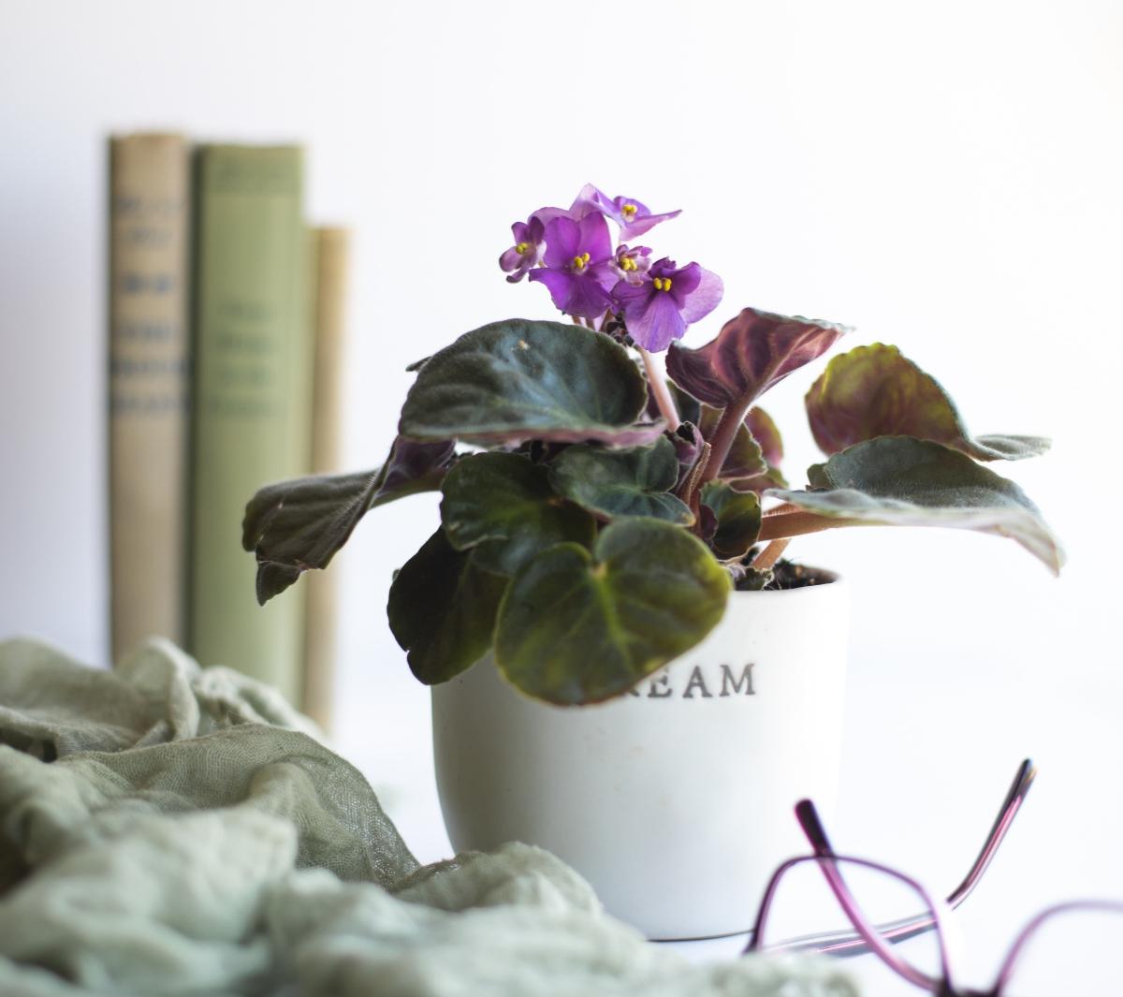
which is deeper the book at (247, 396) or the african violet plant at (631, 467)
the book
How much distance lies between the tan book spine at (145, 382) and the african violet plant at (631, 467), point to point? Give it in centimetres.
about 34.8 centimetres
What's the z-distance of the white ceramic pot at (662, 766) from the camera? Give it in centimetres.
about 43.3 centimetres
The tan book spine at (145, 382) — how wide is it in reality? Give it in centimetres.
about 2.9 centimetres
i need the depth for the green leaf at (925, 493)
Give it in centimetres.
about 42.8 centimetres
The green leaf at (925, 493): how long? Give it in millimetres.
about 66 millimetres
